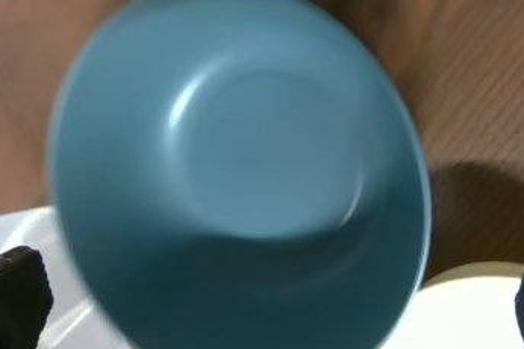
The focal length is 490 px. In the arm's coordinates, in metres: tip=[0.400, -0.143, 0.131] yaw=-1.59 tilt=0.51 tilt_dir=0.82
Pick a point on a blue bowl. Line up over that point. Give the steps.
Blue bowl: pixel (238, 160)
Spot straight below the gripper: (390, 167)
Offset right in the picture ≈ -0.081 m
Offset up in the picture ≈ -0.007 m
Picture right, in the arm's axes = (cos(yaw), sin(yaw)) = (cos(-1.59), sin(-1.59)) = (-0.019, -1.000)
Picture up, in the arm's axes = (-sin(yaw), cos(yaw)) = (1.000, -0.019)
Move = offset right * picture right + offset up * picture up = -0.081 * (-0.019, -1.000) + (-0.007) * (1.000, -0.019) = (-0.005, 0.081) m
Goal = tip + move = (0.400, -0.143) + (-0.005, 0.081) = (0.395, -0.062) m
Distance to move = sqrt((-0.005)^2 + 0.081^2) = 0.081 m
Lined up before the move (within 0.02 m)? 0.081 >= 0.02, so no
